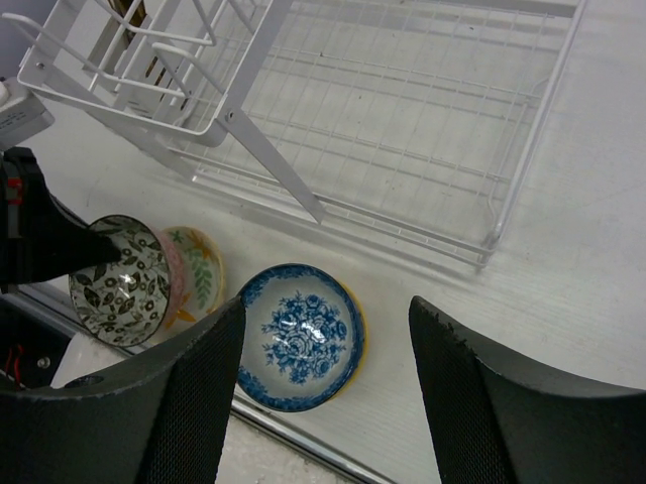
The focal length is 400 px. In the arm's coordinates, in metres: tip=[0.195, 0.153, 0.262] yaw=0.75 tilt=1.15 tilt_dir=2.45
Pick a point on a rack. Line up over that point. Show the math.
Rack: pixel (385, 120)
Where the gripper would land: (400, 331)
Error right in the image ≈ -0.007 m
Error up in the image ≈ 0.230 m
Image right, in the arm's axes = (cos(yaw), sin(yaw)) = (cos(0.75), sin(0.75)) = (0.732, 0.682)
Image up, in the arm's axes = (-sin(yaw), cos(yaw)) = (-0.682, 0.732)
Move = error right * image right + error up * image up = -0.007 * (0.732, 0.682) + 0.230 * (-0.682, 0.732) = (-0.162, 0.164) m
Goal = tip + move = (0.195, 0.153) + (-0.162, 0.164) = (0.033, 0.317) m
Distance to move = sqrt((-0.162)^2 + 0.164^2) = 0.231 m
Lined up to begin with (within 0.02 m)? 0.231 >= 0.02, so no
